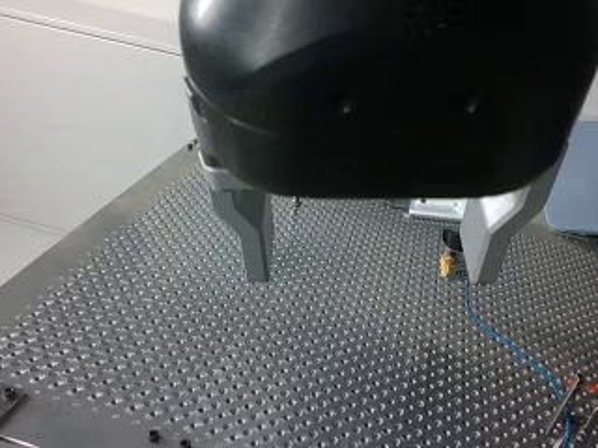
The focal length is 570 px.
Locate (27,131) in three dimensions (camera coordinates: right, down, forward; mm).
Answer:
(-887, -301, 1923)

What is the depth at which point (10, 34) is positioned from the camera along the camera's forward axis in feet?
5.80

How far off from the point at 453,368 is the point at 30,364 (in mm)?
455

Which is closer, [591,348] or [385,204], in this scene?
[591,348]

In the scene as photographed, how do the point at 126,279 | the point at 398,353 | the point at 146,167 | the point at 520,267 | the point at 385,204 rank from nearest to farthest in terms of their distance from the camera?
the point at 398,353
the point at 126,279
the point at 520,267
the point at 385,204
the point at 146,167

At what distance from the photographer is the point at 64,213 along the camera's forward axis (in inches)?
80.86

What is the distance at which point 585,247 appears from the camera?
3.229 ft

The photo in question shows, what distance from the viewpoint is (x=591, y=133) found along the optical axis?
127.9 cm

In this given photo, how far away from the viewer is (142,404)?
55.0 centimetres

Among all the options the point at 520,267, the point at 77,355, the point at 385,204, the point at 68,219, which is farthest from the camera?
the point at 68,219

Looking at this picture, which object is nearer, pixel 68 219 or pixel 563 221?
pixel 563 221

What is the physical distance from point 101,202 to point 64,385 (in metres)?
1.51

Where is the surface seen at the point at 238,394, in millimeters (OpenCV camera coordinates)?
(-62, 174, 577)

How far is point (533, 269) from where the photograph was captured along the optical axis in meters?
0.89

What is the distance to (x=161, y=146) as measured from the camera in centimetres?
182.0

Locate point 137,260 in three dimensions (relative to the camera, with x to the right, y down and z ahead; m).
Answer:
(-0.210, 0.048, 0.753)

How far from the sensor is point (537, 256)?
3.038 feet

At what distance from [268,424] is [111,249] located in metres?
0.35

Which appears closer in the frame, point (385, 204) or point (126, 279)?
point (126, 279)

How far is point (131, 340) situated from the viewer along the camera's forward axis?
62.3 cm

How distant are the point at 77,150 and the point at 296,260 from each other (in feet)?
4.41

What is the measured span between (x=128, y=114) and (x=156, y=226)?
3.510ft

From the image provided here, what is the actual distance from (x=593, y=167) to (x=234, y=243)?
0.80 m
